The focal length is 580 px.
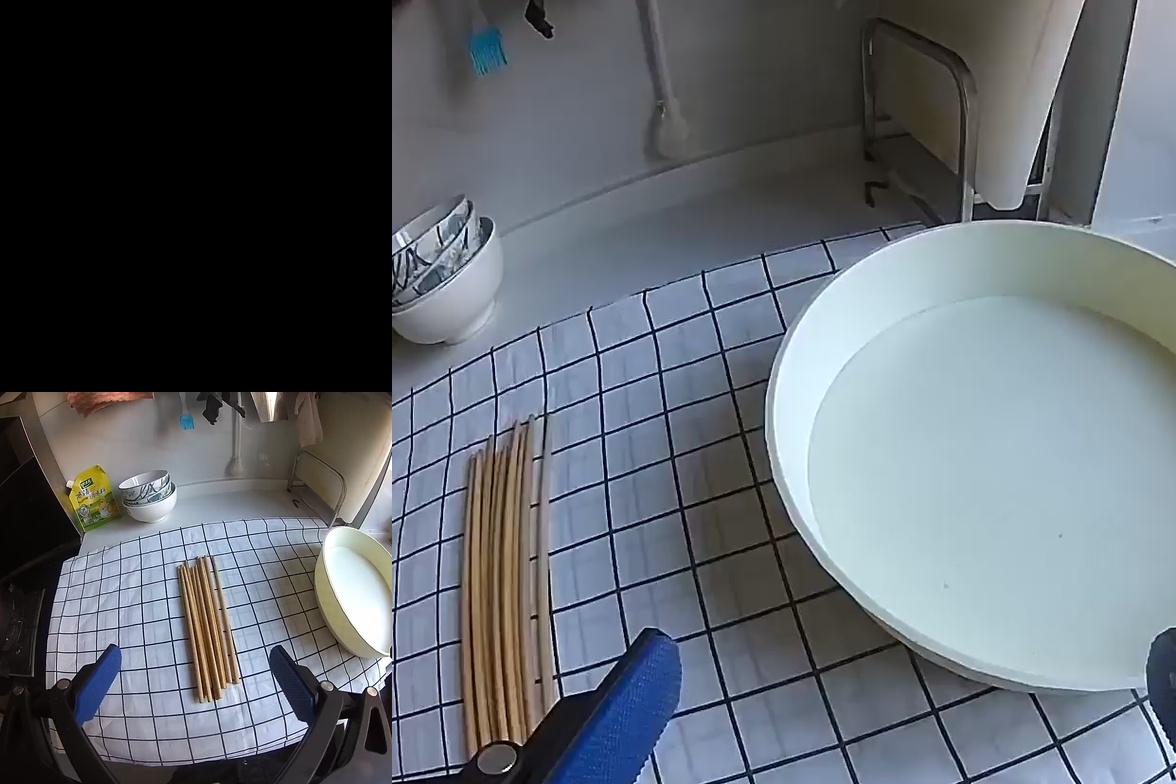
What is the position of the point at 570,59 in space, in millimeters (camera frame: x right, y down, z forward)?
(-216, -314, 458)

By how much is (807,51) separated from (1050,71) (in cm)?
28.5

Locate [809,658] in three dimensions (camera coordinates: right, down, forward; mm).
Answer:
(9, 131, 266)

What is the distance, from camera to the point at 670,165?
22.28 inches

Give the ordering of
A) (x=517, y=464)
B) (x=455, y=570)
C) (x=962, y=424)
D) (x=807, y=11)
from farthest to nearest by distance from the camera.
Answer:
(x=807, y=11)
(x=517, y=464)
(x=455, y=570)
(x=962, y=424)

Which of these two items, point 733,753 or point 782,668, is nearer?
point 733,753

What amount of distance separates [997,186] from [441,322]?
1.541 ft

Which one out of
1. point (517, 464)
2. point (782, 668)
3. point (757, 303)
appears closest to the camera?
point (782, 668)

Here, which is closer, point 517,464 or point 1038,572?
point 1038,572

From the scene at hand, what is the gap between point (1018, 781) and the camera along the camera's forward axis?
20.1cm

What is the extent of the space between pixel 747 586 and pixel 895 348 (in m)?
0.169

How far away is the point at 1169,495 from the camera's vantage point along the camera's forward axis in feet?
0.852

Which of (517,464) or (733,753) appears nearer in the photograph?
(733,753)

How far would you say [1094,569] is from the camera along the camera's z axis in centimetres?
24.2

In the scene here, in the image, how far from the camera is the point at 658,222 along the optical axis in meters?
0.570

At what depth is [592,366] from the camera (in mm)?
433

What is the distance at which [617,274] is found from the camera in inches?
20.64

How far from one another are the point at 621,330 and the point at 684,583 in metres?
0.213

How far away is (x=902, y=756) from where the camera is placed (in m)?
0.223

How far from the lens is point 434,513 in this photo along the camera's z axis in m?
0.376

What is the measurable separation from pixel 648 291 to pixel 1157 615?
406mm

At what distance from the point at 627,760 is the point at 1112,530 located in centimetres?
26.0

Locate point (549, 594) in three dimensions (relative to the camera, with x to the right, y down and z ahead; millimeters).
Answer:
(-147, 114, 317)
